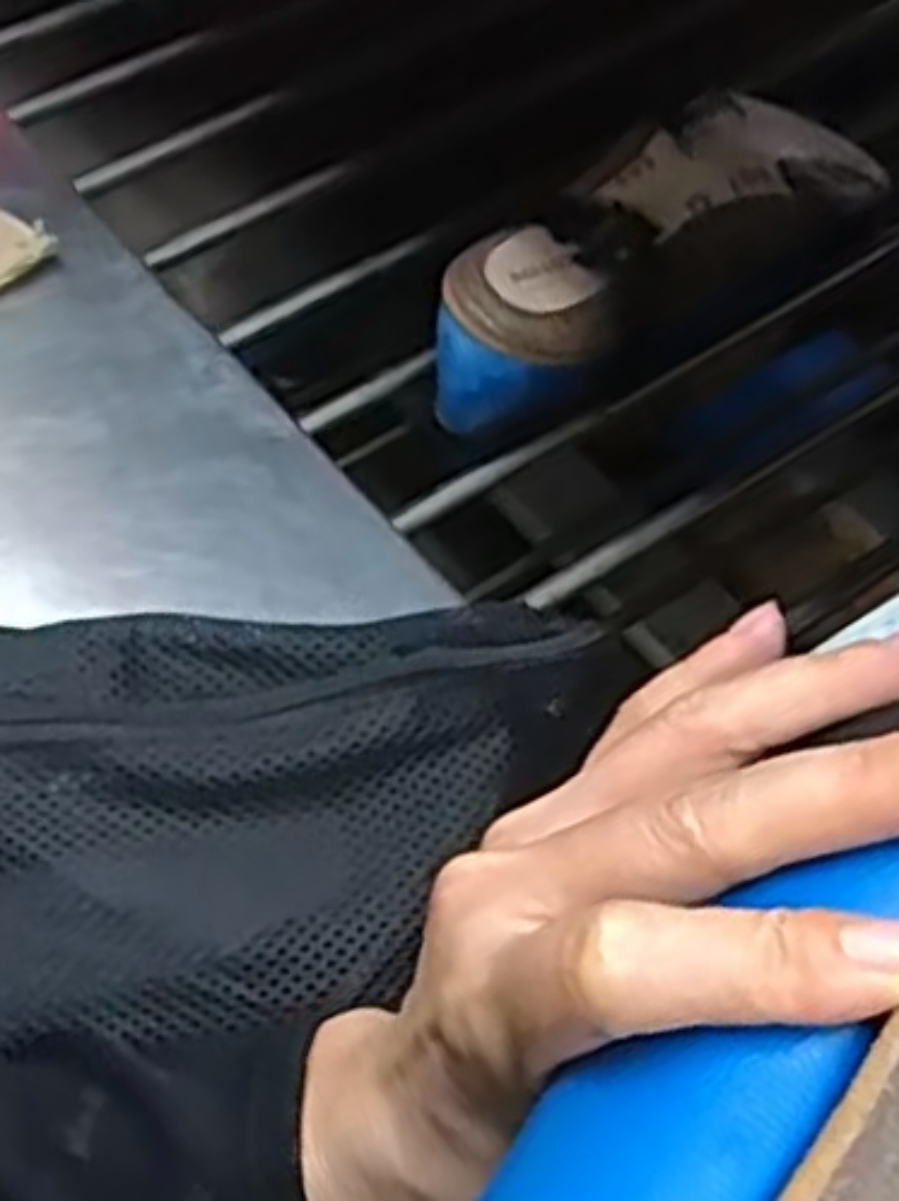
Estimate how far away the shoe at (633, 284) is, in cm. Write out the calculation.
Edges: (436, 420), (873, 156)
Real span across the view ≈ 22.3 cm
Span in pixels = √((873 - 436)² + (420 - 156)²) = 511 px
Focal length ≈ 1490 px
Distance from the camera = focal length × real span / span in pixels = 1490 × 22.3 / 511 = 65.0 cm
